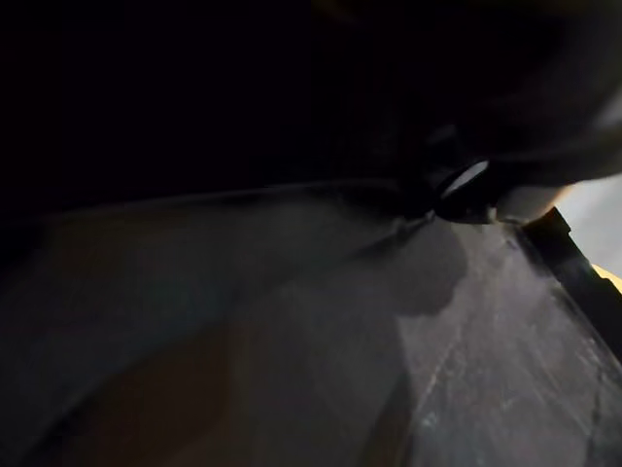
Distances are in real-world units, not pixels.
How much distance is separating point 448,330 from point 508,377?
3.1 cm

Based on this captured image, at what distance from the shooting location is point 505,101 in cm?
6.3

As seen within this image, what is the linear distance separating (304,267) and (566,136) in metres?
0.070

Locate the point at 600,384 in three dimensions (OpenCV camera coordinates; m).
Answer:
(0.143, 0.072, 0.149)

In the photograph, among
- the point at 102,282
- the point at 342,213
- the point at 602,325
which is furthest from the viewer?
the point at 602,325

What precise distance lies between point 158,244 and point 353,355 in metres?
0.061

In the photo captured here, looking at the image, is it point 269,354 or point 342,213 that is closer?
point 269,354

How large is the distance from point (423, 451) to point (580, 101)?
3.73 inches

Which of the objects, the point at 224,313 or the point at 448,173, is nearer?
the point at 224,313

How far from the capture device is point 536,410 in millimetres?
112

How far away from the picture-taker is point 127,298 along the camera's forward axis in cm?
5.8

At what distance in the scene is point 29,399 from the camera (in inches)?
1.59

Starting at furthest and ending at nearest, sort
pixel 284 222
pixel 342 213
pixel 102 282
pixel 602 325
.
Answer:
pixel 602 325 → pixel 342 213 → pixel 284 222 → pixel 102 282

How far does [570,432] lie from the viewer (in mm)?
106

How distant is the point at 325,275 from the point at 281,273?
0.017 meters

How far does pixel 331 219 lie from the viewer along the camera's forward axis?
4.29 inches

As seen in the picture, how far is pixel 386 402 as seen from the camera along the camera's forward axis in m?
0.087

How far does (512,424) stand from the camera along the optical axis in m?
0.105

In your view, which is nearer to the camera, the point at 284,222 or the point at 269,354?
the point at 269,354

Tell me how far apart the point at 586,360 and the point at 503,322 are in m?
0.049

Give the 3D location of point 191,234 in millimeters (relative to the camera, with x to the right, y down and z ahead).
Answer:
(-30, -2, 68)

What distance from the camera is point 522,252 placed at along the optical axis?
0.611 ft

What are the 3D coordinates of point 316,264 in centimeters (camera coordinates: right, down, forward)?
(-0.1, 0.7, 9.4)
